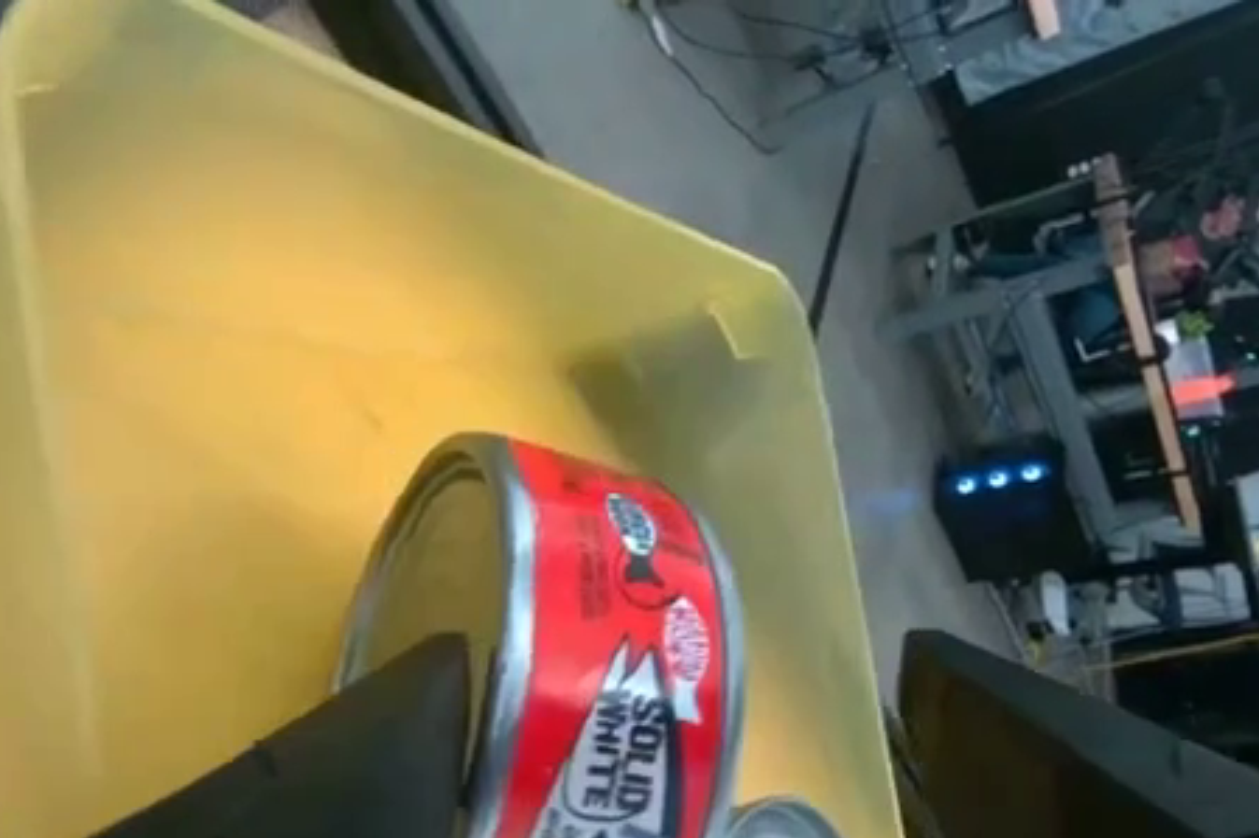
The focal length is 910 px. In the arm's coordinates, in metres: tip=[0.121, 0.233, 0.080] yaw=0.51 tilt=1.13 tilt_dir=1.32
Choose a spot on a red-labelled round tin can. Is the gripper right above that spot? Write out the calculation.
Red-labelled round tin can: at (567, 744)
Where the gripper would land: (646, 677)
Offset right in the picture ≈ -0.008 m
Offset up in the picture ≈ -0.009 m
Picture right, in the arm's axes = (cos(yaw), sin(yaw)) = (cos(0.51), sin(0.51)) = (0.873, 0.488)
Picture up, in the arm's axes = (-sin(yaw), cos(yaw)) = (-0.488, 0.873)
Move = offset right × picture right + offset up × picture up = -0.008 × (0.873, 0.488) + (-0.009) × (-0.488, 0.873) = (-0.003, -0.012) m
Goal = tip + move = (0.121, 0.233) + (-0.003, -0.012) = (0.118, 0.221) m
Distance to move = √((-0.003)² + (-0.012)²) = 0.012 m
Lined up (within 0.02 m)? 0.012 < 0.02, so yes
